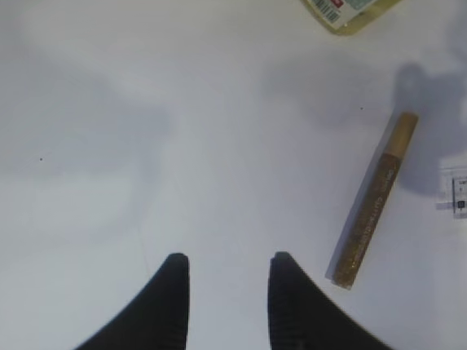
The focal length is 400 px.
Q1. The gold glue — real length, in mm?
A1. ~129 mm.

